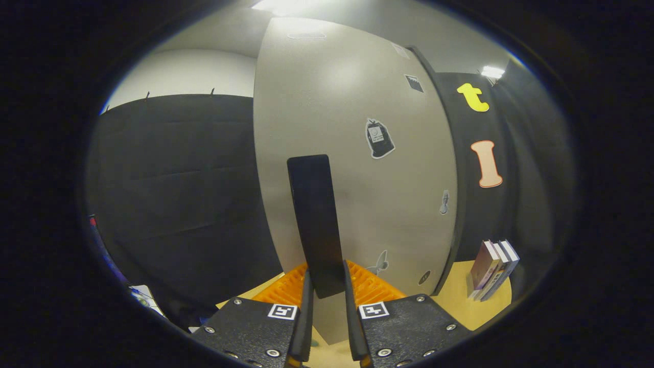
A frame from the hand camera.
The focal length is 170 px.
If I'm looking through this camera, how far away is the spot at (241, 156) (cm)? Format: JSON
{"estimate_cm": 105.1}

If I'm looking through this camera, how far away is the spot at (215, 293) (cm)? Format: JSON
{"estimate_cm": 73.2}

If I'm looking through this camera, how far away is the spot at (252, 205) (cm)? Format: JSON
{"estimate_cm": 109.3}

If I'm looking through this camera, how far away is the spot at (247, 129) (cm)? Format: JSON
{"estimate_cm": 109.0}

If I'm looking through this camera, how far away is the spot at (203, 125) (cm)? Format: JSON
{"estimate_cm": 80.7}

If I'm looking through this camera, how far away is the spot at (233, 101) (cm)? Format: JSON
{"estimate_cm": 98.9}

Between the spot at (247, 129) and the spot at (203, 125), how far is it (cm)? Format: JSON
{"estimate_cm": 36.8}

